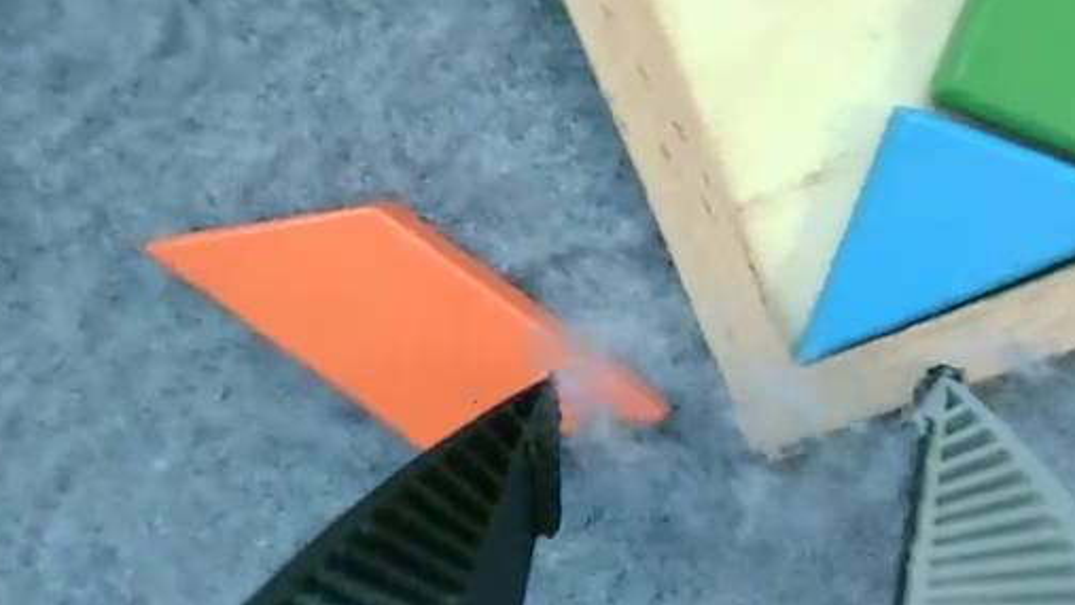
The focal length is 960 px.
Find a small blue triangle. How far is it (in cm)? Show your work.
Position in the image: (963, 213)
Edges: (920, 111), (991, 289)
Apparent size = √((991 − 920)² + (289 − 111)²) = 192 px
Actual size ≈ 2.3 cm
Distance = focal length × actual size ÷ apparent size = 960 × 2.3 ÷ 192 = 11.5 cm
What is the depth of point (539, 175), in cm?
13.2
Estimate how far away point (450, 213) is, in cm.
13.5
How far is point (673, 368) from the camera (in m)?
0.133
